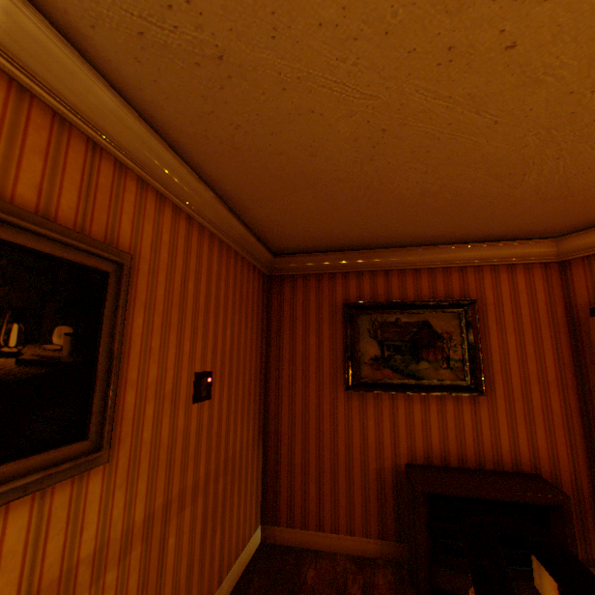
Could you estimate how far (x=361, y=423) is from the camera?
11.0ft

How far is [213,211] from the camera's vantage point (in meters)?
2.44

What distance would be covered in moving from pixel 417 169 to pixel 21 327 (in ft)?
7.30

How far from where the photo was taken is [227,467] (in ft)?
8.82

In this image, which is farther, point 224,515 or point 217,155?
point 224,515

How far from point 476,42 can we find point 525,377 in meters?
3.06

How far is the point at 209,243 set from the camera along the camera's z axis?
2.49 metres

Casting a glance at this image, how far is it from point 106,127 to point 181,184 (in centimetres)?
58

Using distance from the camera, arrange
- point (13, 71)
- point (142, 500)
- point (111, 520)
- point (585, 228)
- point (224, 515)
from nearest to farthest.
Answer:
1. point (13, 71)
2. point (111, 520)
3. point (142, 500)
4. point (224, 515)
5. point (585, 228)

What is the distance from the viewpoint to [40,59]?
1167 millimetres

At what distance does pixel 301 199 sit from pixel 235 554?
10.4 ft

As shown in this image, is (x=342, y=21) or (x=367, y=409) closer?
(x=342, y=21)

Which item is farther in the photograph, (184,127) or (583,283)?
(583,283)

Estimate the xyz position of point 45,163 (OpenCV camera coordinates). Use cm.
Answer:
(-100, -53, 124)

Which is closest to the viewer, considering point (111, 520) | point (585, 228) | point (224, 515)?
point (111, 520)

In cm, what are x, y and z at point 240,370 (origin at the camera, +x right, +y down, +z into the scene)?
(-55, 71, 303)

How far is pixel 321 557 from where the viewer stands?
310 centimetres

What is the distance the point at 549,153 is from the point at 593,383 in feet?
7.66

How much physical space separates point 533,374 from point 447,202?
2024 millimetres

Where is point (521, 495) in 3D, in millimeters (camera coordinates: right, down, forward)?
(1829, 1623, 2523)

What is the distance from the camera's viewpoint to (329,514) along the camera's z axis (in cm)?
328

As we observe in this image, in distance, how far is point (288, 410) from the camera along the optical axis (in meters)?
3.56

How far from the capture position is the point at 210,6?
1093mm
